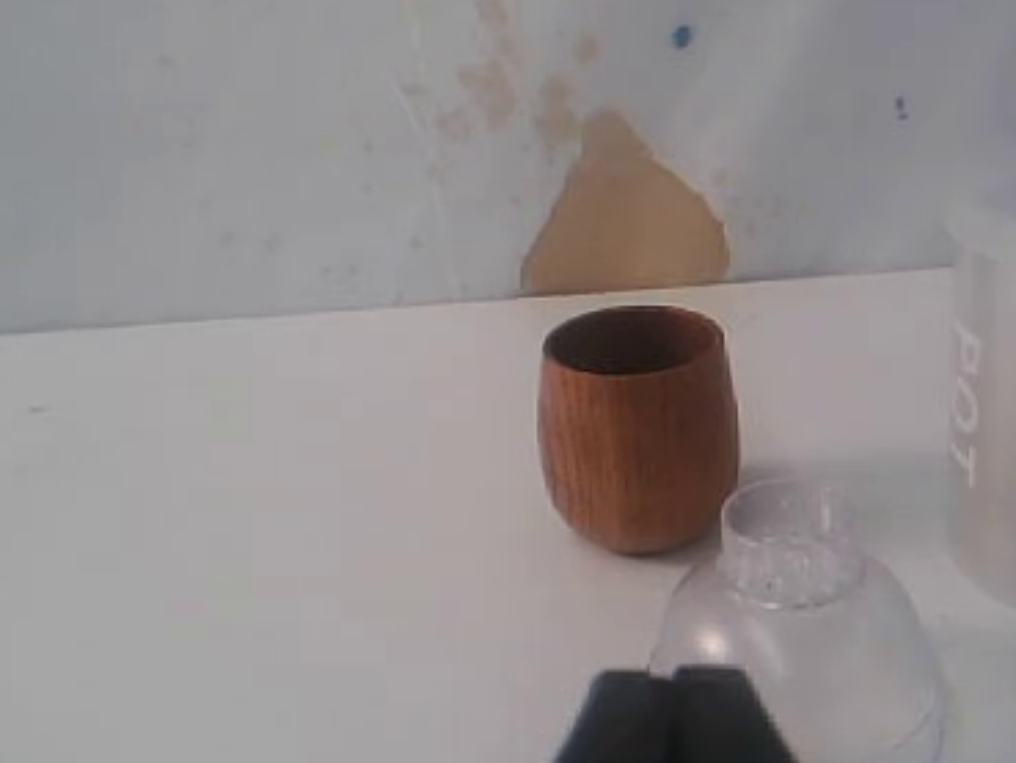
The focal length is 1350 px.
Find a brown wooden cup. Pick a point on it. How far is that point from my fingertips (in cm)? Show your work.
Where the fingertips would meet: pixel (664, 745), depth ~ 12.0 cm
Brown wooden cup: pixel (640, 444), depth ~ 47.4 cm
Forward = object depth - fingertip depth = 47.4 - 12.0 = 35.4 cm
Right of the fingertips ~ -0.4 cm
Down from the fingertips ~ -1.0 cm
Straight-line distance = sqrt(forward**2 + right**2 + down**2) = sqrt(35.4**2 + (-0.4)**2 + (-1.0)**2) = 35.4 cm
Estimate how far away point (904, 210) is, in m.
0.759
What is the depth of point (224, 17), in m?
0.682
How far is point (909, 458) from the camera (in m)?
0.571
